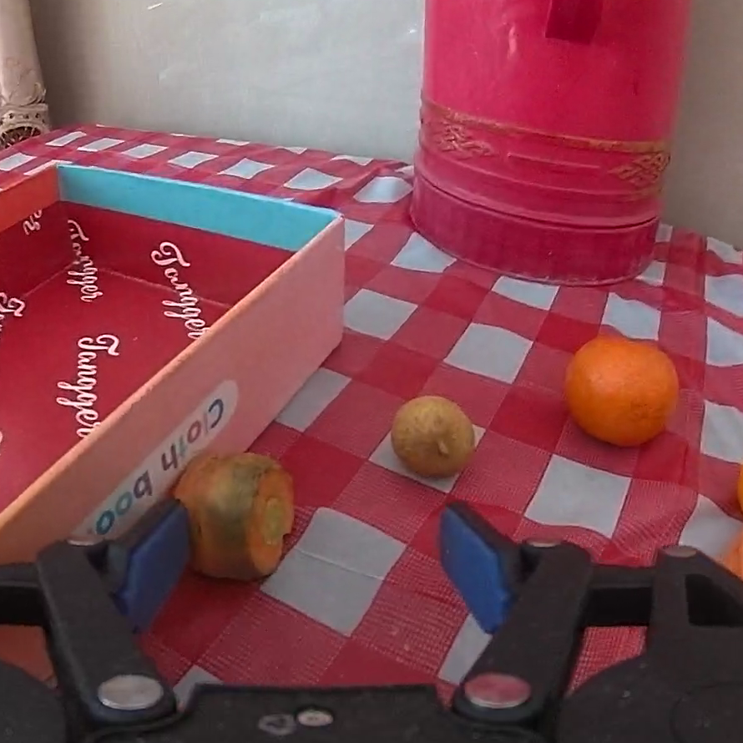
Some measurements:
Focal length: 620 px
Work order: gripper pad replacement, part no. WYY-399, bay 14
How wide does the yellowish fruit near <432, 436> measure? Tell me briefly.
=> The yellowish fruit near <432, 436>: about 27 mm.
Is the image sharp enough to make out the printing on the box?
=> Yes, the lettering is readable
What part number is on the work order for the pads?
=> WYY-399
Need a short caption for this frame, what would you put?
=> Gripper over produce on a checked tablecloth
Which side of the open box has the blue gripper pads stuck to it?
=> None, the blue pads are on the gripper's jaws, not on the box.
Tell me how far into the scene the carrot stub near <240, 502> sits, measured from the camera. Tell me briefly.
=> That's 153 mm.
